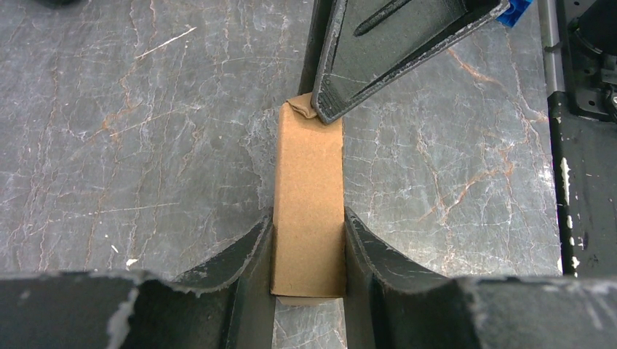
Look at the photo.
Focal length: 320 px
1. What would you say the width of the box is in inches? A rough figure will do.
1 inch
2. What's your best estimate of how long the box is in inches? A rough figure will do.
3 inches
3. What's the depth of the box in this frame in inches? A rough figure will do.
5 inches
